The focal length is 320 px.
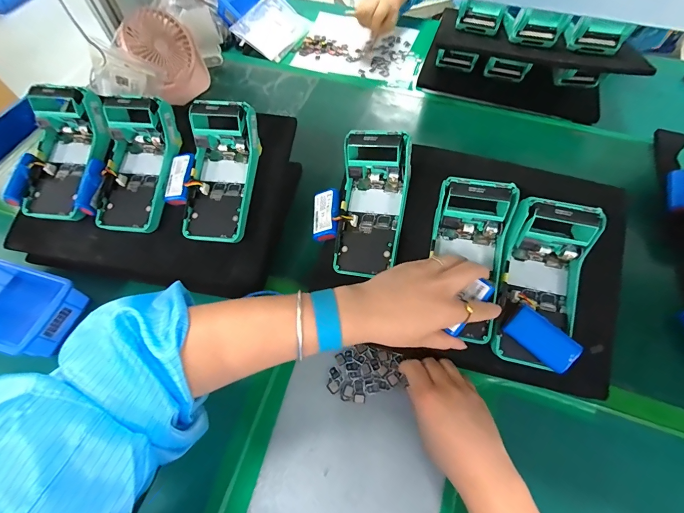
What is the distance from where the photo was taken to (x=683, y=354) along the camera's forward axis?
1.308ft

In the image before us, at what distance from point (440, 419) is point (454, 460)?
3.4 cm

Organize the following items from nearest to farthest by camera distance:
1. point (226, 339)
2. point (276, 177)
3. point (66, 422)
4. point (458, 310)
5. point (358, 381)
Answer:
point (66, 422) → point (226, 339) → point (458, 310) → point (358, 381) → point (276, 177)

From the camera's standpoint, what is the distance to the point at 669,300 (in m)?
0.432

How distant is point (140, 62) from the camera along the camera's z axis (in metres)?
0.495

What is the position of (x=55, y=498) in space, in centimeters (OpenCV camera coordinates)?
(-14.9, 12.6, 16.9)

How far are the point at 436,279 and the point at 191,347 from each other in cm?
21.7

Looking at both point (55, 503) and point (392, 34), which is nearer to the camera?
point (55, 503)

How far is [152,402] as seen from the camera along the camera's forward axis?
8.74 inches

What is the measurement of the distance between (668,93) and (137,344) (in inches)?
41.23

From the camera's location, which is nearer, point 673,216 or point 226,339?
point 226,339

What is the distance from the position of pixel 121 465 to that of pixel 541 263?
0.411 metres

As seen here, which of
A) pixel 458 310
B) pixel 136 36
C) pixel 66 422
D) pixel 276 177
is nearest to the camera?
pixel 66 422

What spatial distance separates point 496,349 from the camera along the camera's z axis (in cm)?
33.9

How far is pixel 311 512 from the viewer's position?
332 millimetres

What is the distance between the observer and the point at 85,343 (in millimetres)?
231

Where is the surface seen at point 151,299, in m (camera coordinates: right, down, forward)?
(-0.165, 0.037, 0.280)

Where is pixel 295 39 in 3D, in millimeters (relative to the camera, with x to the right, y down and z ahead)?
(-108, -502, 749)

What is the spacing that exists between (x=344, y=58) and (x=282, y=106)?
215 mm

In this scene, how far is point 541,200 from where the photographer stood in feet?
1.078

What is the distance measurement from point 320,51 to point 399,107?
24.4 cm

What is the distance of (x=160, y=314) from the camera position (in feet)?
0.850

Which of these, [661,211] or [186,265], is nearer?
[186,265]
